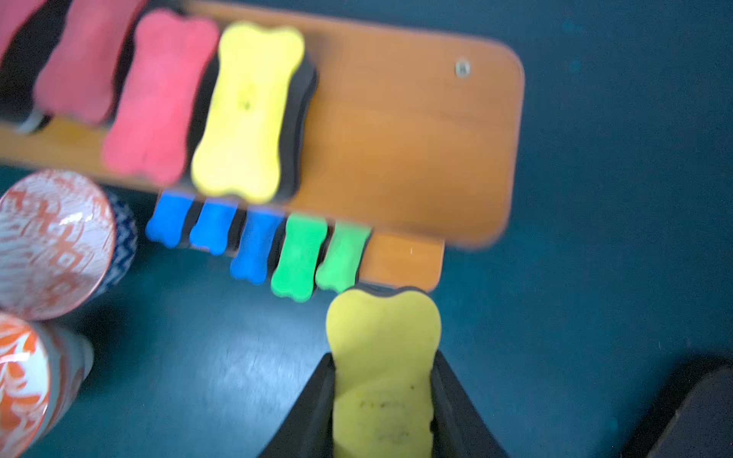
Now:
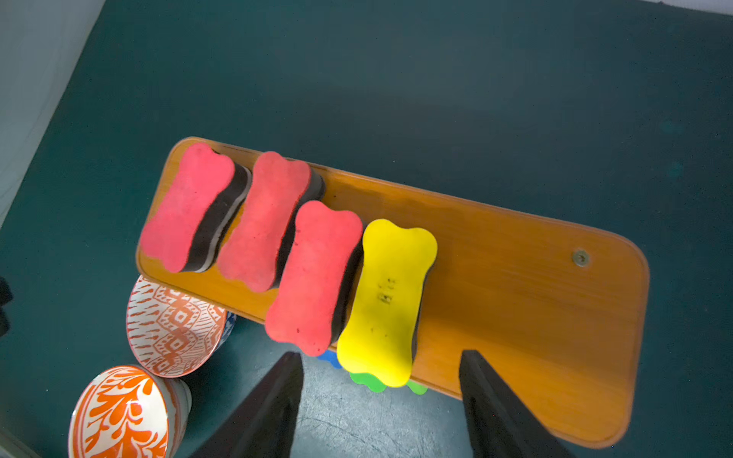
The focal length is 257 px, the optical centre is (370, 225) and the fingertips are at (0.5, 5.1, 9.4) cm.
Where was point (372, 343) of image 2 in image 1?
[231, 154]
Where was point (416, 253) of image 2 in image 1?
[280, 54]
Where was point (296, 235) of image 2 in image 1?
[136, 51]
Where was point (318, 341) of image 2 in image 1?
[169, 165]
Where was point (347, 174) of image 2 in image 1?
[214, 5]
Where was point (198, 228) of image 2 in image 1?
[7, 57]
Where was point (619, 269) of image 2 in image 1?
[498, 76]
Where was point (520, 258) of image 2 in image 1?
[403, 74]
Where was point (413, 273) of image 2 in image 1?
[277, 74]
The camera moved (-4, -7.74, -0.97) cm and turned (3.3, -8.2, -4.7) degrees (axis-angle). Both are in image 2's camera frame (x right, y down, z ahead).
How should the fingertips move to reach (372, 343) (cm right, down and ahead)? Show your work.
In image 1: (231, 154)
Lens distortion: small
Without the rotation = (231, 154) rotated by (-3.3, 8.2, 4.7) degrees = (282, 165)
Disparity in y = 165 - 343 = -178 px
Pixels from centre = 165 - 225 = -60 px
Depth = (focal length * move down - pixels from centre * move ahead) / disparity = (257 * (-7.74) - (-60) * (-0.97)) / (-178) = (-1989.18 - 58.2) / (-178) = -2047.38 / (-178) = 11.5 cm
Right of the camera ~ 0.1 cm
Down from the camera ~ 4.9 cm
From the fingertips = (right, down, depth) - fingertips = (0.1, 4.9, 11.5) - (0.5, 5.1, 9.4) = (-0.4, -0.2, 2.1) cm
Between the fingers? no
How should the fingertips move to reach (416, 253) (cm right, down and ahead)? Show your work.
In image 1: (280, 54)
Lens distortion: small
Without the rotation = (280, 54) rotated by (-3.3, 8.2, 4.7) degrees = (334, 75)
Disparity in y = 75 - 253 = -178 px
Pixels from centre = 75 - 225 = -150 px
Depth = (focal length * move down - pixels from centre * move ahead) / disparity = (257 * (-7.74) - (-150) * (-0.97)) / (-178) = (-1989.18 - 145.5) / (-178) = -2134.68 / (-178) = 12.0 cm
Right of the camera = (x - centre x) * depth / focal length = (416 - 370) * 12.0 / 257 = 2.1 cm
Down from the camera = (y - centre y) * depth / focal length = (253 - 225) * 12.0 / 257 = 1.3 cm
From the fingertips = (right, down, depth) - fingertips = (2.1, 1.3, 12.0) - (0.5, 5.1, 9.4) = (1.6, -3.8, 2.6) cm
Between the fingers? no
